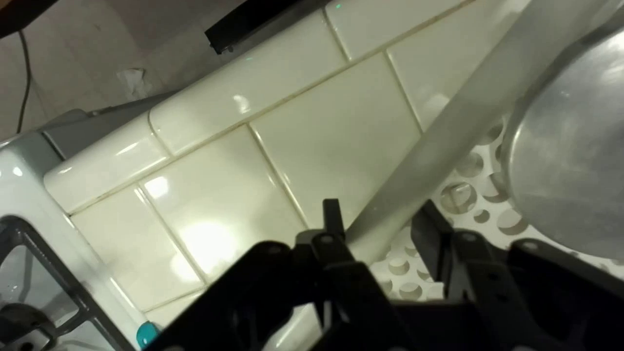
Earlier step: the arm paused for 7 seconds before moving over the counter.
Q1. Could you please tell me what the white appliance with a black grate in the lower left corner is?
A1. It is a stove.

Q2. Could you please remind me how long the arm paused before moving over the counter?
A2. 7 seconds

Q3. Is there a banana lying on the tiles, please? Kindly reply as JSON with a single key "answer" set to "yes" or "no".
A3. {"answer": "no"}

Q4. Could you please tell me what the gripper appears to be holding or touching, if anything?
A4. A pale, translucent cylindrical bar

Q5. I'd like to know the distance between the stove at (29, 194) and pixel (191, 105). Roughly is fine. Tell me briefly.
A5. approx 18cm

